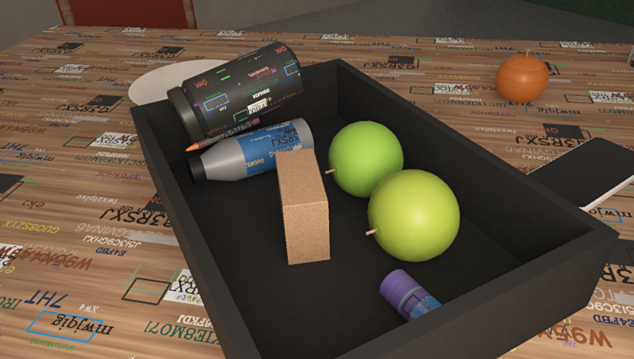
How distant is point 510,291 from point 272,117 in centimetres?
37.2

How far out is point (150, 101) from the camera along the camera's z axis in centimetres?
66.3

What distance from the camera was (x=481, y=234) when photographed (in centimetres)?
42.5

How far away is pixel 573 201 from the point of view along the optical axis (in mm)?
450

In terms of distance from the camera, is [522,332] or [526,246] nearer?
[522,332]

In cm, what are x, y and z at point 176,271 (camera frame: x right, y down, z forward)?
(-12.2, 8.0, 40.6)

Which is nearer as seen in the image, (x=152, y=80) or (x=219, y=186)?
(x=219, y=186)

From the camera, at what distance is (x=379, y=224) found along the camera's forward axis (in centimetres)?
37.3

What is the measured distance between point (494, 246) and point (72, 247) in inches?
15.16

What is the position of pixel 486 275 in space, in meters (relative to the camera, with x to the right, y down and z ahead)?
(0.139, 0.079, 0.385)

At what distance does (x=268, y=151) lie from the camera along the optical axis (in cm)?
49.2

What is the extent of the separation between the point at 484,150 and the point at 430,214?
0.310 ft

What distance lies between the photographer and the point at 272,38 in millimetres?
891

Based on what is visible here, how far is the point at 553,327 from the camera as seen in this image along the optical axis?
34.5cm

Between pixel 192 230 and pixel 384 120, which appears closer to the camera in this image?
pixel 192 230

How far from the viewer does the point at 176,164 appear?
0.540m

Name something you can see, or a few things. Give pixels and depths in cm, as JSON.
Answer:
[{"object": "bottle", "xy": [249, 152], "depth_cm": 48.4}, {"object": "phone", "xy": [588, 172], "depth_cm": 48.7}, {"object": "jar", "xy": [237, 91], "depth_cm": 45.5}, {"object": "battery", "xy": [407, 295], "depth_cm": 34.0}]

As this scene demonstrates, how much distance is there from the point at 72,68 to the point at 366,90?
1.818 ft
